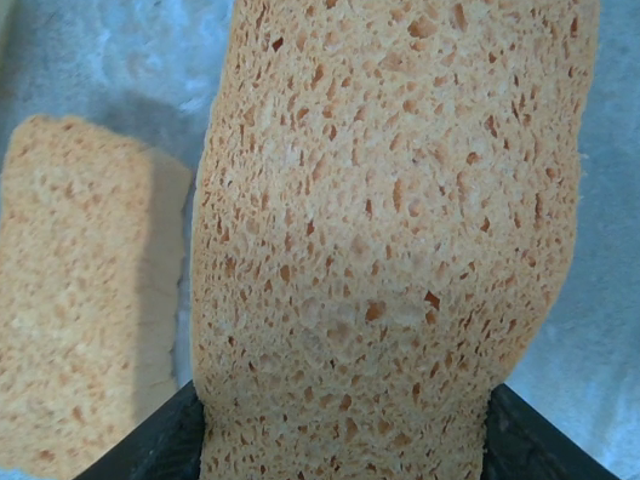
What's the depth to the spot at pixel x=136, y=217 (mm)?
roughly 146 millimetres
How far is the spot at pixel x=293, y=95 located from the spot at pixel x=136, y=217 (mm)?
roughly 91 millimetres
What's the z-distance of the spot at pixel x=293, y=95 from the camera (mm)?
roughly 74 millimetres
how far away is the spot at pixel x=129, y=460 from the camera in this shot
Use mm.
roughly 64 millimetres
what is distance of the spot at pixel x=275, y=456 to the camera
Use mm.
roughly 78 millimetres
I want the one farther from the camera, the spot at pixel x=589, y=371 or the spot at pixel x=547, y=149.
the spot at pixel x=589, y=371
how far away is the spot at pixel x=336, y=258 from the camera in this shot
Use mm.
roughly 74 millimetres
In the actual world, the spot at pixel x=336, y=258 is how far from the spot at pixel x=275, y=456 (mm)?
roughly 34 millimetres
